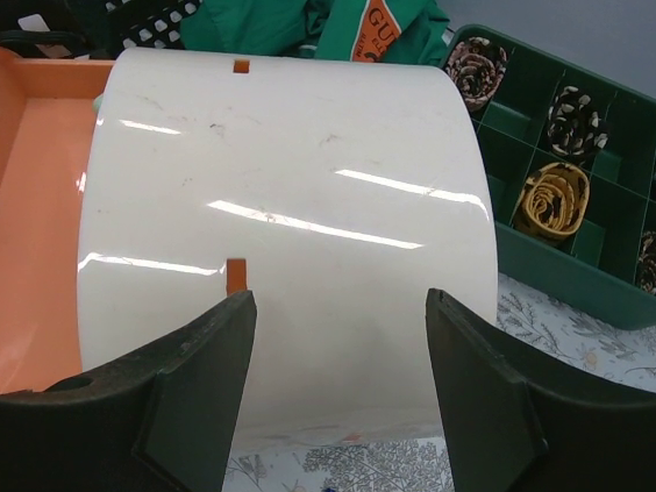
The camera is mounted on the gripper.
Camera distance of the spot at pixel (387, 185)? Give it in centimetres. It's 18.5 centimetres away.
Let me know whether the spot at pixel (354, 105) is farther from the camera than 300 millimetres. no
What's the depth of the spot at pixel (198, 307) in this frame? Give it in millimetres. I'd estimate 170 millimetres.
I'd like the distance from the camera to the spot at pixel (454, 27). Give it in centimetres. 61.3 centimetres, roughly.
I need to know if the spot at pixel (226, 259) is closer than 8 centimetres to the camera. no
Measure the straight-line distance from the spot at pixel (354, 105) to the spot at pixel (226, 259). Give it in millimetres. Best guess: 91 millimetres.
